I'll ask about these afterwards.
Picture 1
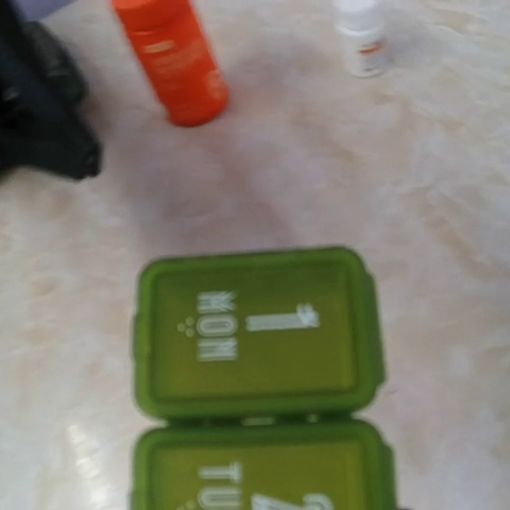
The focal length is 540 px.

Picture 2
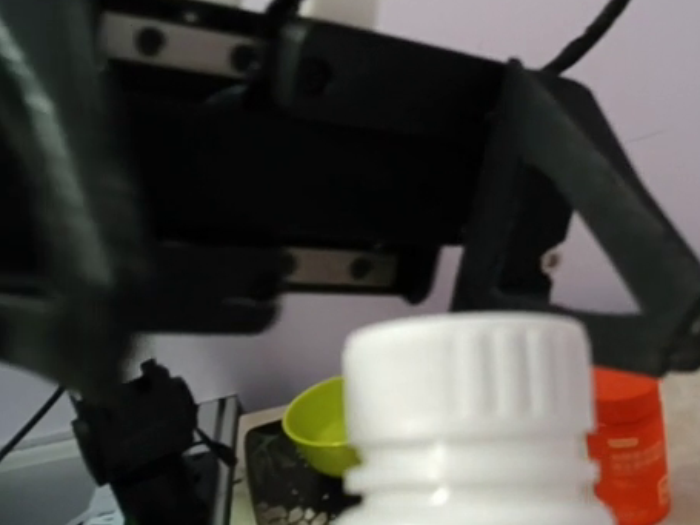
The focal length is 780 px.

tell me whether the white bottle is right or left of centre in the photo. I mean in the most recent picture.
Right
